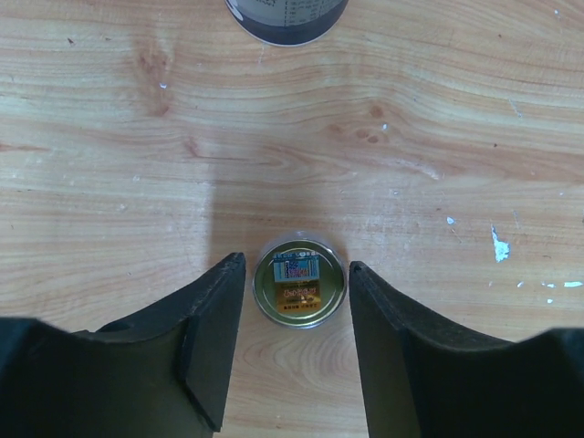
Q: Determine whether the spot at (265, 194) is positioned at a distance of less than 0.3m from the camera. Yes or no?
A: Yes
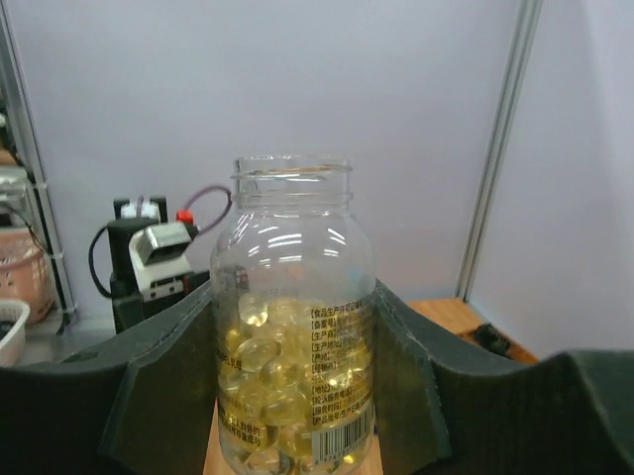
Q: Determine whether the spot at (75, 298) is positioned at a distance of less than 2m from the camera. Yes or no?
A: Yes
